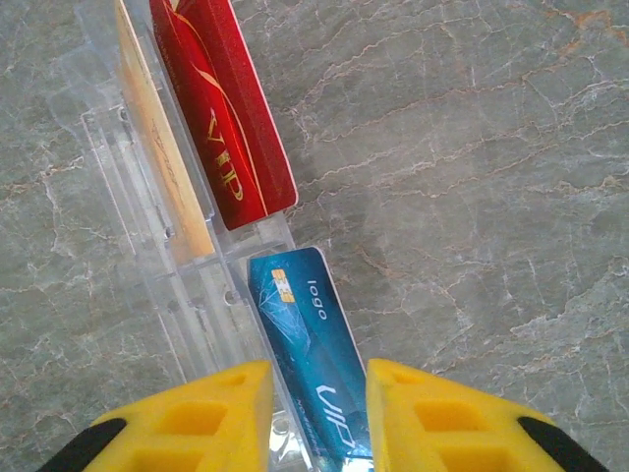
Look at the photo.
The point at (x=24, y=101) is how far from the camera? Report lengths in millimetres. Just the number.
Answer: 209
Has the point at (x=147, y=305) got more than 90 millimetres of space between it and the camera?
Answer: Yes.
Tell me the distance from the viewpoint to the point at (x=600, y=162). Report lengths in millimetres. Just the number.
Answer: 196
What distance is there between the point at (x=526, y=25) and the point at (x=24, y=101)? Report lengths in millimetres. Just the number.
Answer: 269
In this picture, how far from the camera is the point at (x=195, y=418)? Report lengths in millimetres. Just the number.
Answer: 72
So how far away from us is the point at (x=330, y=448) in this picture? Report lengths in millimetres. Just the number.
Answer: 122
